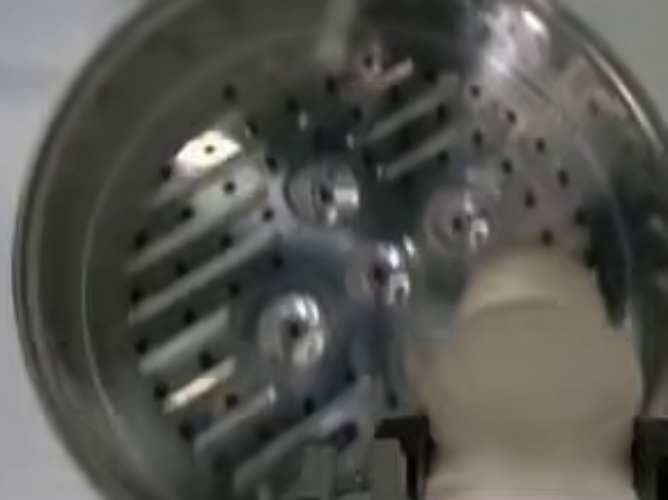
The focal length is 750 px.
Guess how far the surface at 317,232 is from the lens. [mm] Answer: Approximately 378 mm
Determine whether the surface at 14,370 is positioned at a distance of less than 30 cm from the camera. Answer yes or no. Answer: No
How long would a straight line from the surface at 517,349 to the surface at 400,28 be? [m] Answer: Approximately 0.218 m
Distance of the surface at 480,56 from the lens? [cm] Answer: Approximately 37.5 cm
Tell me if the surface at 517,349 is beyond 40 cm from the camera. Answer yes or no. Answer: No
